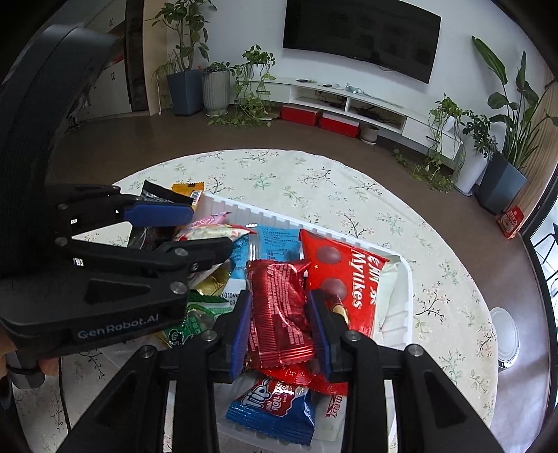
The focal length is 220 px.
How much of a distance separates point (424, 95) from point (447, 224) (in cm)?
119.8

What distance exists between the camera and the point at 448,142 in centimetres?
115.3

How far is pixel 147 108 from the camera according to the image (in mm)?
2018

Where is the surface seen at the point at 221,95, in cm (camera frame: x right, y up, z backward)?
(-56.0, 143.2, -167.5)

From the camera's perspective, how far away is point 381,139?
166.7 cm

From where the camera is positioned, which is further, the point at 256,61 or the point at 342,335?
the point at 256,61

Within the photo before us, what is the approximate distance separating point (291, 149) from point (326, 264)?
1431 mm

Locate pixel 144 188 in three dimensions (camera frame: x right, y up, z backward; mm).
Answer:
(-117, 47, -155)

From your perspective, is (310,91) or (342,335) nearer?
(342,335)

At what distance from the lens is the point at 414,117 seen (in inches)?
47.49

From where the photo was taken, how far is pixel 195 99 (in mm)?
1789

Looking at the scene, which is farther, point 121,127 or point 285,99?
point 121,127

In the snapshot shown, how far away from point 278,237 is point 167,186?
0.716ft

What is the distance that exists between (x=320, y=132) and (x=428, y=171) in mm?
969

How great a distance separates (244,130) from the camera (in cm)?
157.9

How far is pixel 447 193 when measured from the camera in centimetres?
128.3

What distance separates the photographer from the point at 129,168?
48.81 inches
